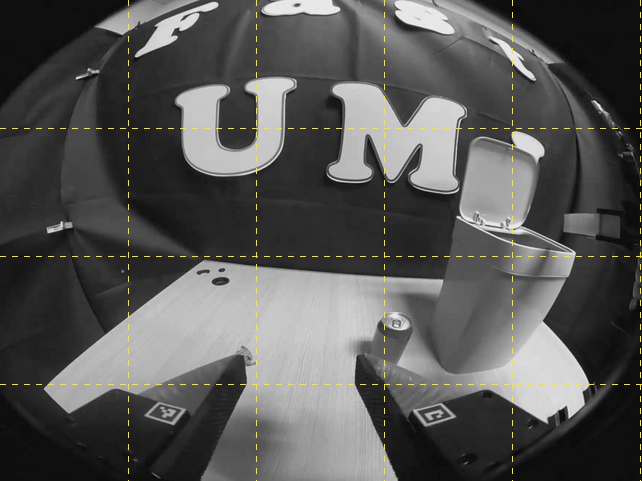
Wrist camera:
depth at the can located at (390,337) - 33.7 centimetres
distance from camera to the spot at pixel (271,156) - 55.9 centimetres
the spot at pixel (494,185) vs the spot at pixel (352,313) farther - the spot at pixel (352,313)
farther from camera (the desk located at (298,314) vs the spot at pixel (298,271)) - the spot at pixel (298,271)
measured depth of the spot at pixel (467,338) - 29.5 centimetres
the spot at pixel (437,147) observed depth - 51.3 centimetres
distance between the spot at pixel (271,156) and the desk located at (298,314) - 44.8 centimetres
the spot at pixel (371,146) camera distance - 53.6 centimetres
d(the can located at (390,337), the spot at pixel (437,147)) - 51.6 centimetres
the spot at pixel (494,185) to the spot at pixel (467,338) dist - 33.6 centimetres
